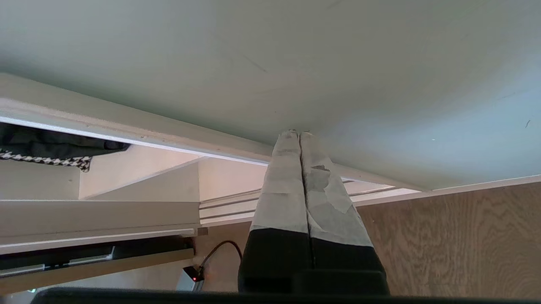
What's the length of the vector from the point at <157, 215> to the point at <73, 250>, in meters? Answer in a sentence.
The straight-line distance between the point at <157, 215> and the point at <73, 250> is 0.286 metres.
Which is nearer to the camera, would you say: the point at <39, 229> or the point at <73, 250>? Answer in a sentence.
Of the point at <39, 229> and the point at <73, 250>, the one in front from the camera's view is the point at <39, 229>.
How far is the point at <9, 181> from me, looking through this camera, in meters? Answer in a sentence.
From the viewpoint of this photo, the point at <9, 181> is 0.692 metres away.
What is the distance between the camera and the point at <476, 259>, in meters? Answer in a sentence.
The distance between the camera and the point at <476, 259> comes out to 0.686 metres.
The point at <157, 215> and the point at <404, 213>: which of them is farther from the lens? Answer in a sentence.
In this photo, of the point at <157, 215> and the point at <404, 213>, the more distant one is the point at <157, 215>.
